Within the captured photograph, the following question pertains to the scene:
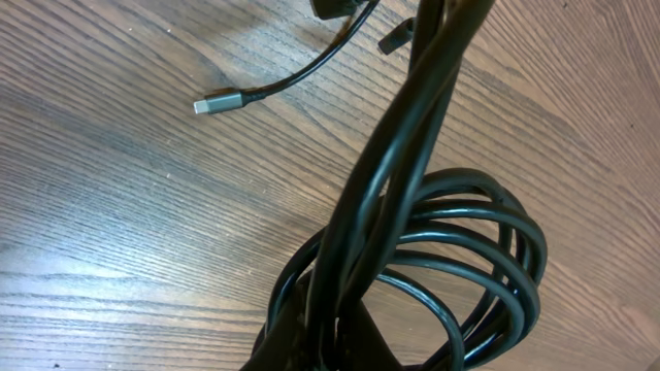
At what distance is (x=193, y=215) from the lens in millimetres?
234

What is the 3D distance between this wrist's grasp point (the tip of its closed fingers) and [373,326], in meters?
0.028

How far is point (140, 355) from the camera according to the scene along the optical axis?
26.1 centimetres

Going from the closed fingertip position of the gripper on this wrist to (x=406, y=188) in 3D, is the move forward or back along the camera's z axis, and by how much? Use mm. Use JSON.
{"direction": "back", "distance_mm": 25}

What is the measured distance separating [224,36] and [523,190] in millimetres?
308

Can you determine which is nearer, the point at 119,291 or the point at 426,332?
the point at 119,291

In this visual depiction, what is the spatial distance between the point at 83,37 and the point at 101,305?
0.177 meters

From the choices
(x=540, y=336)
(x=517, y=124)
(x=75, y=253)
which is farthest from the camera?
(x=540, y=336)

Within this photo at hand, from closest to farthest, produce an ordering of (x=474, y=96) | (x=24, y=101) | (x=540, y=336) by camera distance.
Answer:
(x=24, y=101)
(x=474, y=96)
(x=540, y=336)

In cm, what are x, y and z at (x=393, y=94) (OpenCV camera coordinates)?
(4.7, -6.9, 25.1)

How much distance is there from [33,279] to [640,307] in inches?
30.38

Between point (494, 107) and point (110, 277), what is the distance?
0.327 m

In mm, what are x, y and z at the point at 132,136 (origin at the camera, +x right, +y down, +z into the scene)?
(-121, -30, 203)

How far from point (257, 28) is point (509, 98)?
21.9 cm

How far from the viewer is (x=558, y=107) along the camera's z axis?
312 millimetres

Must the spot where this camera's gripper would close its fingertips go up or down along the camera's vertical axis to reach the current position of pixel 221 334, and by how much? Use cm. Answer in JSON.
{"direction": "down", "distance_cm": 9.1}

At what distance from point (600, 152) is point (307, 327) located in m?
0.415

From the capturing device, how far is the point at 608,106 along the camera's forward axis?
0.335 metres

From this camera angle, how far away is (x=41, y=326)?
22.7 cm

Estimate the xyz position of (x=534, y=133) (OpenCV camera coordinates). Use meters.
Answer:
(0.192, -0.050, 0.314)

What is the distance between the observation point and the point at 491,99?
283 mm

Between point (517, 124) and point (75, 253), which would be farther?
point (517, 124)

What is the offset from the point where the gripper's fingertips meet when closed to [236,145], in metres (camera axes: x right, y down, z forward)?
(-0.063, -0.061, 0.131)

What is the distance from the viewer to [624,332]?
0.547 m

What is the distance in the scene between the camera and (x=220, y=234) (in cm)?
24.6

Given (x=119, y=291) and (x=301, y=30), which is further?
(x=119, y=291)

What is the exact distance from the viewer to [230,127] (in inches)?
8.67
